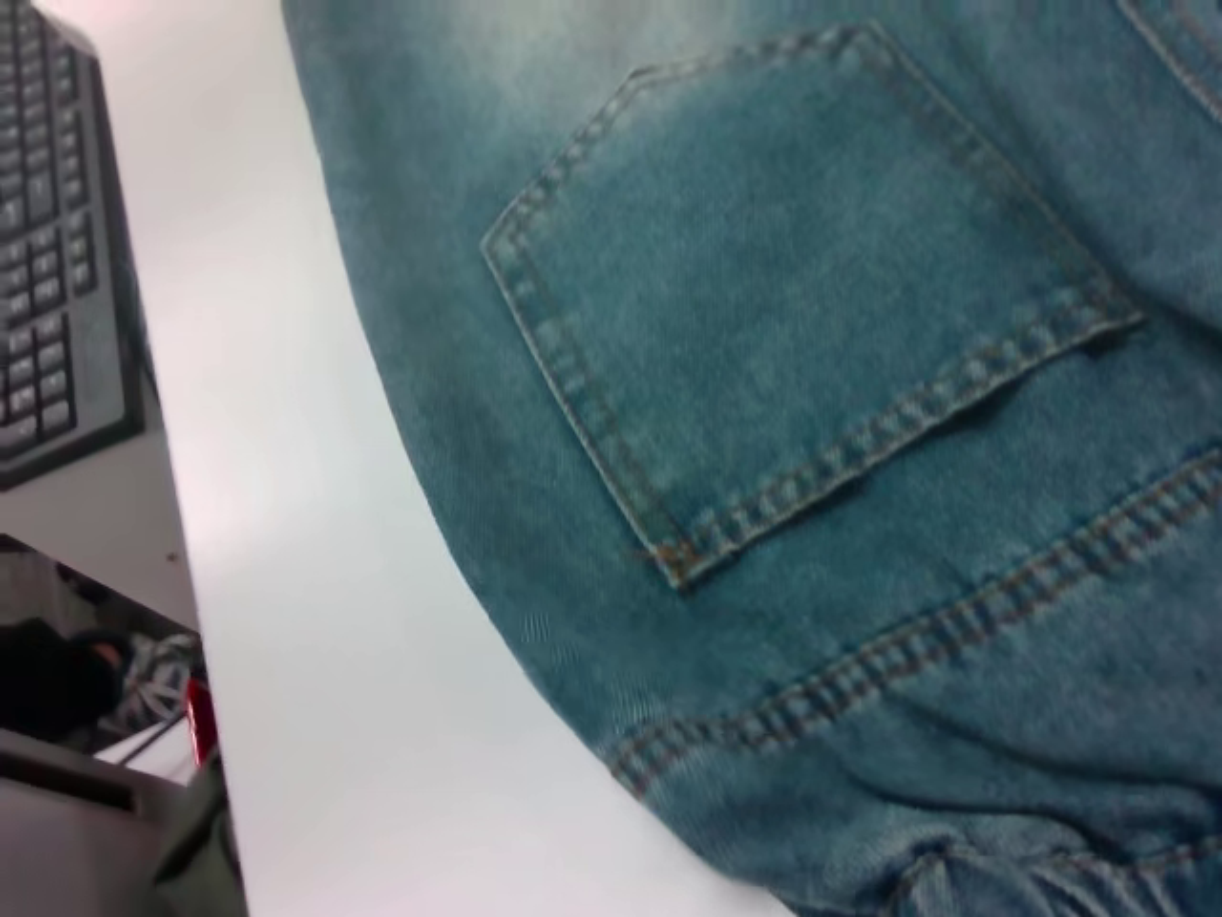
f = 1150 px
[request] From this photo, how wide is the pocket?
A: 48 inches
B: 10 inches
C: 22 inches
D: 5 inches
[reply] D
[request] How much is the distance from the black keyboard at (x=69, y=381) to the pocket at (x=778, y=262)?
A: 40 inches
B: 10 inches
C: 78 inches
D: 20 inches
[reply] D
[request] I'd like to know which is nearer the camera: the pocket or the black keyboard.
A: the black keyboard
B: the pocket
[reply] B
